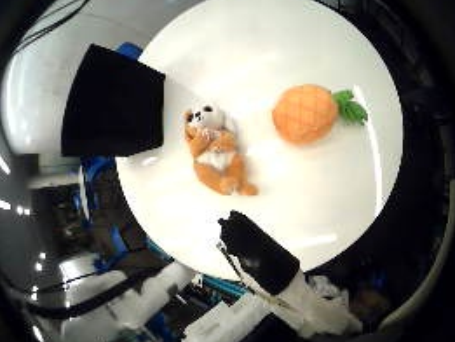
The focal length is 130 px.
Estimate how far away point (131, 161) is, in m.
0.504
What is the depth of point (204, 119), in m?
0.219
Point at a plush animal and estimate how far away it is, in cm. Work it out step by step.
Location: (218, 164)
Edge pixels: (193, 163), (236, 147)
Size in pixels = sqrt((236 - 193)^2 + (163 - 147)^2) = 46 px
Physical size: about 8.5 cm
Distance = focal length * physical size / size in pixels = 130 * 8.5 / 46 = 24.0 cm
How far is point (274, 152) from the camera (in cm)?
23.4
